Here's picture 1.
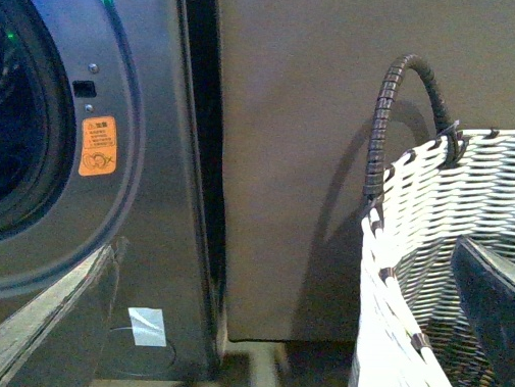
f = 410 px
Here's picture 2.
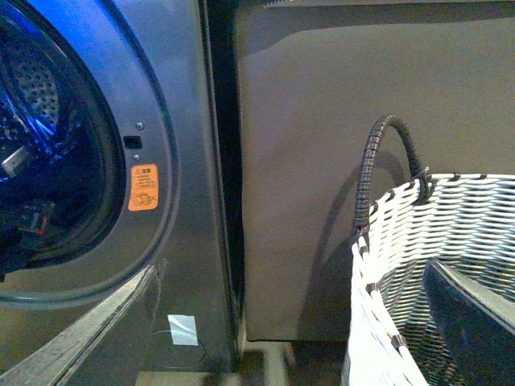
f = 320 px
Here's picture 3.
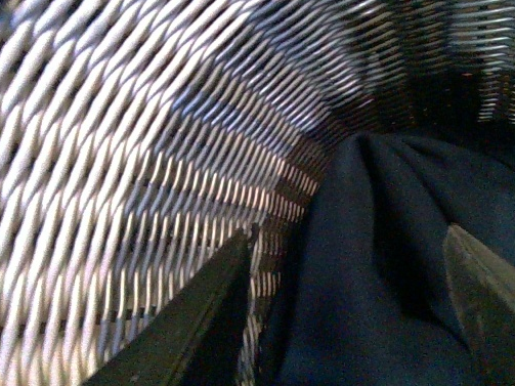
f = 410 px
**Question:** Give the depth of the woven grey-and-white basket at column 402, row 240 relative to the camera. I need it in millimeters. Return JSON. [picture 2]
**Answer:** {"result_mm": 382}

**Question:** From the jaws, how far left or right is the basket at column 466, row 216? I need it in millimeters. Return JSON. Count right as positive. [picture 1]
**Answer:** {"right_mm": 218}

